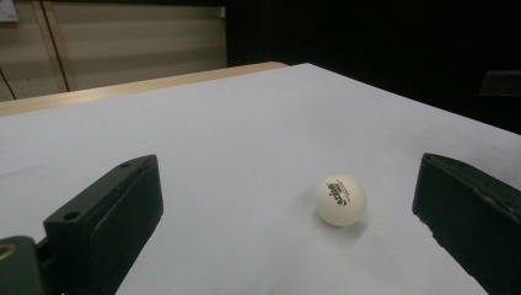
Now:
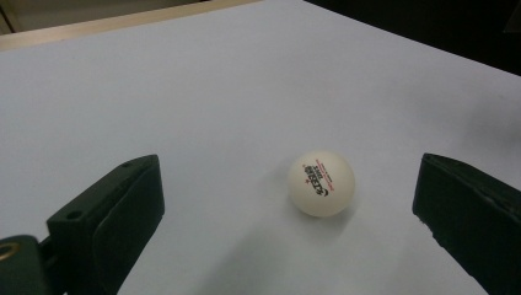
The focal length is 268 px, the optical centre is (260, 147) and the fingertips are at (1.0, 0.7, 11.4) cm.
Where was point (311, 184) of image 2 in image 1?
[333, 196]
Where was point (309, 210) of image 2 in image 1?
[331, 220]
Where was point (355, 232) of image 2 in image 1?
[369, 242]
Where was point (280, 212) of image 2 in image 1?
[307, 224]
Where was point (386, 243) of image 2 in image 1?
[395, 250]
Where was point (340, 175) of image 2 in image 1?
[355, 192]
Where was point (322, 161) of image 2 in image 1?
[341, 180]
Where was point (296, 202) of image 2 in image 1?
[321, 213]
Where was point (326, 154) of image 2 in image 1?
[344, 176]
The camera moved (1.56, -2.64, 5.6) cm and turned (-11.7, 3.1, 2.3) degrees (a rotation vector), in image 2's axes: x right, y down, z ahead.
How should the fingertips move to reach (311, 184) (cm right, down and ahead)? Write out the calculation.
Same point in image 1: (333, 196)
Lens distortion: small
Without the rotation = (333, 196) rotated by (11.7, -3.1, -2.3) degrees = (317, 138)
Shift in y = 138 − 184 = -46 px
Pixels from centre = 138 − 147 = -9 px
Depth = (focal length × move down − pixels from centre × move ahead) / shift = (268 × (-2.64) − (-9) × 5.6) / (-46) = (-707.52 − (-50.4)) / (-46) = -657.12 / (-46) = 14.3 cm
Right of the camera = (x − centre x) × depth / focal length = (311 − 260) × 14.3 / 268 = 2.7 cm
Down from the camera = (y − centre y) × depth / focal length = (184 − 147) × 14.3 / 268 = 2.0 cm
From the fingertips = (right, down, depth) − fingertips = (2.7, 2.0, 14.3) − (1.0, 0.7, 11.4) = (1.7, 1.3, 2.9) cm
Between the fingers? no
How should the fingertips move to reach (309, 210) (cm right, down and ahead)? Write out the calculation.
Same point in image 1: (331, 220)
Lens distortion: small
Without the rotation = (331, 220) rotated by (11.7, -3.1, -2.3) degrees = (315, 161)
Shift in y = 161 − 210 = -49 px
Pixels from centre = 161 − 147 = 14 px
Depth = (focal length × move down − pixels from centre × move ahead) / shift = (268 × (-2.64) − 14 × 5.6) / (-49) = (-707.52 − 78.4) / (-49) = -785.92 / (-49) = 16.0 cm
Right of the camera = (x − centre x) × depth / focal length = (309 − 260) × 16.0 / 268 = 2.9 cm
Down from the camera = (y − centre y) × depth / focal length = (210 − 147) × 16.0 / 268 = 3.8 cm
From the fingertips = (right, down, depth) − fingertips = (2.9, 3.8, 16.0) − (1.0, 0.7, 11.4) = (1.9, 3.1, 4.6) cm
Between the fingers? no
